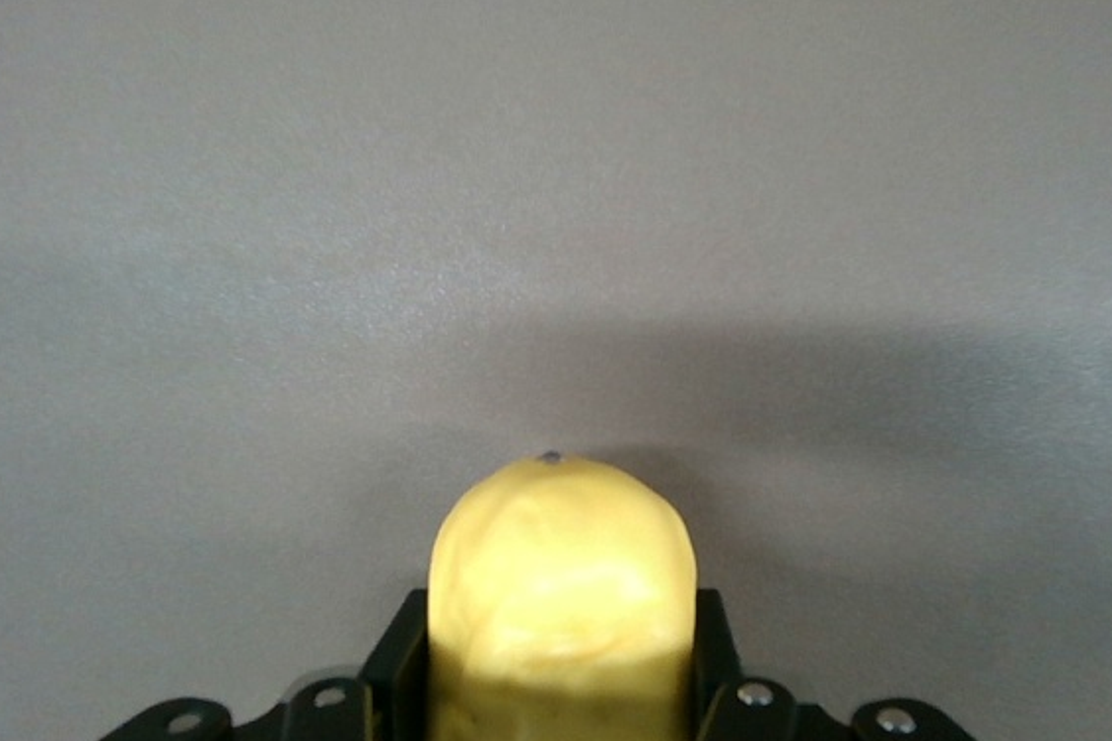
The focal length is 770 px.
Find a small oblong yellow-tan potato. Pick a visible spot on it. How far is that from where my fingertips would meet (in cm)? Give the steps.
Where the fingertips would meet: at (563, 663), depth ≈ 16.4 cm
Small oblong yellow-tan potato: at (562, 568), depth ≈ 12.6 cm
Forward = object depth - fingertip depth = 12.6 - 16.4 = -3.8 cm
Right of the fingertips ≈ 0.2 cm
Down from the fingertips ≈ -3.0 cm
Straight-line distance = √(forward² + right² + down²) = √((-3.8)² + 0.2² + (-3.0)²) = 4.8 cm
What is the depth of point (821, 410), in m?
0.166
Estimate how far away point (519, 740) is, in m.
0.124
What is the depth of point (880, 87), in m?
0.163
